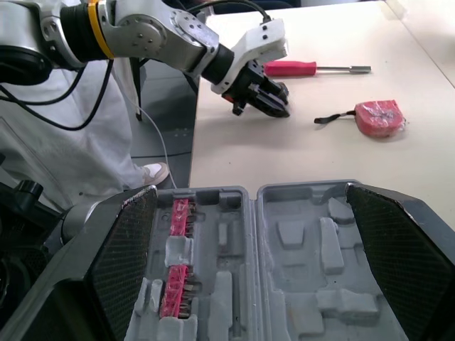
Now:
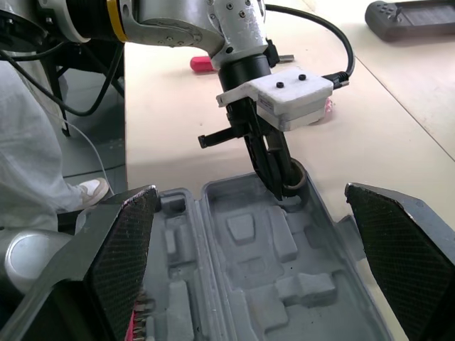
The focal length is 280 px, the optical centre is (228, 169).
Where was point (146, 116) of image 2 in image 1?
[215, 114]
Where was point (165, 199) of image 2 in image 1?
[223, 194]
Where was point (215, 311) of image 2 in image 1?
[254, 306]
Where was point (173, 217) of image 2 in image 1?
[228, 212]
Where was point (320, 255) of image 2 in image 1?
[367, 275]
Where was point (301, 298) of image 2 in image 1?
[341, 313]
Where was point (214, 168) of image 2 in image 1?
[272, 172]
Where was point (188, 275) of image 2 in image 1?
[234, 268]
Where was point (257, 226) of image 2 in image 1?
[307, 235]
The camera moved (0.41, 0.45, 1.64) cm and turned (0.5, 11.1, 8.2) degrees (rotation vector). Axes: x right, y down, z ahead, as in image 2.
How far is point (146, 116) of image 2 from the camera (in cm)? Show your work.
In image 1: (215, 114)
Lens distortion: small
Corrected for the turn = (215, 114) rotated by (-0.5, -11.1, -8.2) degrees = (152, 121)
Shift in x = 152 - 146 = 6 px, too small to triangulate
Depth: about 40.9 cm
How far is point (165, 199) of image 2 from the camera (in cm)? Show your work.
In image 1: (223, 194)
Lens distortion: small
Corrected for the turn = (223, 194) rotated by (-0.5, -11.1, -8.2) degrees = (172, 201)
Shift in x = 172 - 165 = 7 px, too small to triangulate
Depth: about 29.5 cm
